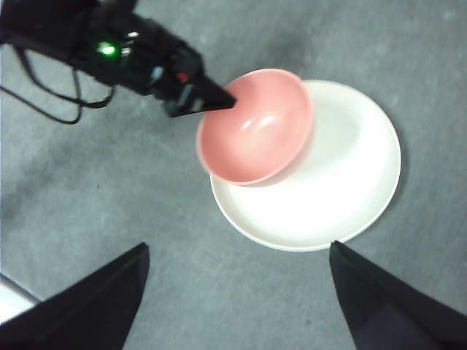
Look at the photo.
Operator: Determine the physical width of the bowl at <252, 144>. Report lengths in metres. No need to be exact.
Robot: I'd put it at 0.12m.
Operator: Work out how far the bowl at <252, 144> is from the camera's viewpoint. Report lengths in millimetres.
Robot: 366mm.
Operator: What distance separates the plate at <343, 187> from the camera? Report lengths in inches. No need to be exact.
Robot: Its depth is about 14in.
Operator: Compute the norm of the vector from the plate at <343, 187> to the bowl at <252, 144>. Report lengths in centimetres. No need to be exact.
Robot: The distance is about 11cm.
